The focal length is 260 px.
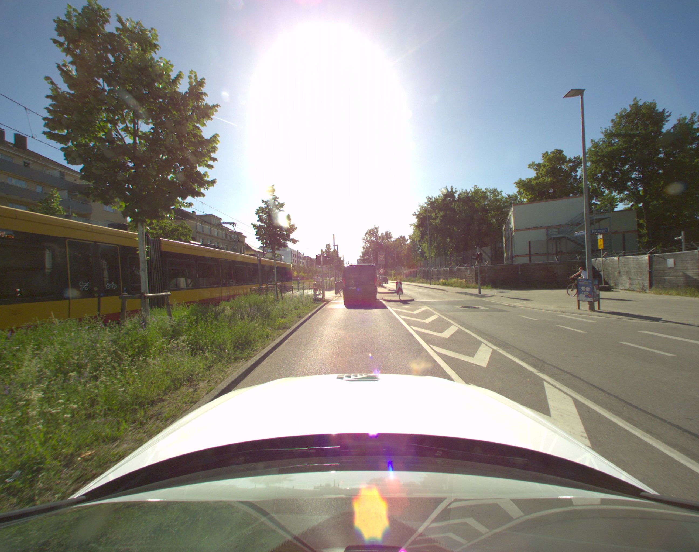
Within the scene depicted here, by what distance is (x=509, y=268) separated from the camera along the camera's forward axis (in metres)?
22.9

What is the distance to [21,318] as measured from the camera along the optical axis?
5.80 meters

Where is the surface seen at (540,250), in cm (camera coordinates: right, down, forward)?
(1977, -251, 2777)

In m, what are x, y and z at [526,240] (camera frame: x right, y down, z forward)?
(18.60, -3.64, 28.36)

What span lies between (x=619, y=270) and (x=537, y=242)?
11.3 m

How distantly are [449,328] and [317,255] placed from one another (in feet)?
43.9

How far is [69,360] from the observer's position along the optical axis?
12.6 ft

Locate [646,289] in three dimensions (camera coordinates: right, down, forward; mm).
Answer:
(16603, 855, 14856)

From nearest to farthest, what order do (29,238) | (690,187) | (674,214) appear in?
(29,238)
(690,187)
(674,214)

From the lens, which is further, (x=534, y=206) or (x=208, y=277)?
(x=534, y=206)

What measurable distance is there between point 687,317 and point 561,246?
72.6 ft

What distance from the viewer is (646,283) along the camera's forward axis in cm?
1501

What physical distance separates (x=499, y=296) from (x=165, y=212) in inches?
704

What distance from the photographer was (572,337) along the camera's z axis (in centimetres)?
620

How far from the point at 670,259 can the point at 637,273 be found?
7.04 feet

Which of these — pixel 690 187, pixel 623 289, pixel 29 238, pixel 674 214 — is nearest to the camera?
pixel 29 238

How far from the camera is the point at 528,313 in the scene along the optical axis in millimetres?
10134

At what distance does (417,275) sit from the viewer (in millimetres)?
46184

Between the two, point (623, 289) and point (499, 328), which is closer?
point (499, 328)

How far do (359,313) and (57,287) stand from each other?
870 centimetres

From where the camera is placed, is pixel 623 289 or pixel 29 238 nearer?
pixel 29 238

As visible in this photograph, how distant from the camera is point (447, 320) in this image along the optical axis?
8.52m

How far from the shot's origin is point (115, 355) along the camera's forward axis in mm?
3971
